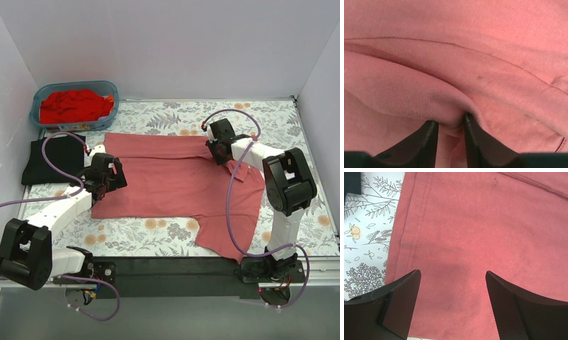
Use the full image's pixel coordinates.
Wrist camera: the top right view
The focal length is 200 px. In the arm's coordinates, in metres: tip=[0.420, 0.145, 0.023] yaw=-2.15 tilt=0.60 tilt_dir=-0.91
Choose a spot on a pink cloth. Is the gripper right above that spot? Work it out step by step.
Pink cloth: at (442, 17)
Going straight down, the gripper lands at: (450, 118)
Offset right in the image: about -0.004 m
Offset up in the image: about 0.069 m
Image right, in the arm's axes = (cos(yaw), sin(yaw)) = (cos(-2.15), sin(-2.15)) = (-0.547, -0.837)
Image up, in the arm's axes = (-sin(yaw), cos(yaw)) = (0.837, -0.547)
Move = offset right * image right + offset up * image up = -0.004 * (-0.547, -0.837) + 0.069 * (0.837, -0.547) = (0.060, -0.034) m
Goal = tip + move = (0.420, 0.145) + (0.060, -0.034) = (0.480, 0.111) m
Distance to move = sqrt(0.060^2 + (-0.034)^2) = 0.069 m
Lined up (within 0.02 m)? 0.069 >= 0.02, so no
